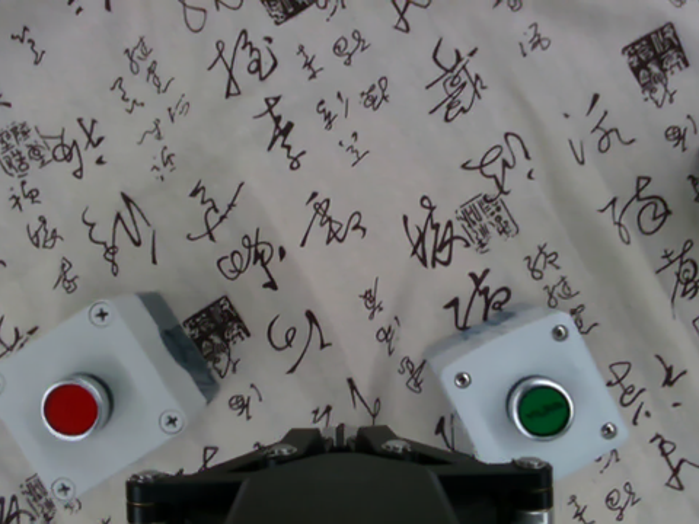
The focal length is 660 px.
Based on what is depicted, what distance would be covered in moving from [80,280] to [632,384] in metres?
0.33

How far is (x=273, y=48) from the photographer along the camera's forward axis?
0.39 meters

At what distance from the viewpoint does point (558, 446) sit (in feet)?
1.04

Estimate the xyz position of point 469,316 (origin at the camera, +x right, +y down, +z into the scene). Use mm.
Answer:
(71, 32, 390)

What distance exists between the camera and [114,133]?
1.267 ft

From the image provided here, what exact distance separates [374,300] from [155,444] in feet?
0.48

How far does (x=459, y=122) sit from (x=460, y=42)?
47mm

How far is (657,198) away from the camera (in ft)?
1.28

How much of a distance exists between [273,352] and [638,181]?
238mm

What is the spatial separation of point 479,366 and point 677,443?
15.8cm

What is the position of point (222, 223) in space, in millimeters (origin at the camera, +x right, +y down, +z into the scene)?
(-75, -23, 388)

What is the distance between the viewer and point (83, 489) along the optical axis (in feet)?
1.01

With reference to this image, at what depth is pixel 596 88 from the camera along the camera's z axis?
0.39 m

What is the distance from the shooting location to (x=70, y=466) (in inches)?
12.06

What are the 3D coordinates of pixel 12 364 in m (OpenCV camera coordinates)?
(-0.157, 0.048, 0.306)

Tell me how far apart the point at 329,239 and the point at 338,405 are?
0.322 feet

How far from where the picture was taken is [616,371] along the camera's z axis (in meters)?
0.39

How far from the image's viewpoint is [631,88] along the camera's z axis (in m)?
0.39
